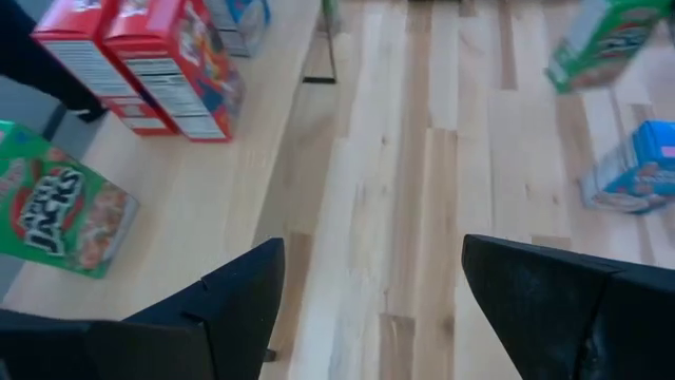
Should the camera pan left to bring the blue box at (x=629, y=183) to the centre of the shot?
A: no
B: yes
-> A
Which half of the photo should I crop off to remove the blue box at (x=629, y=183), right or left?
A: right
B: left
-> A
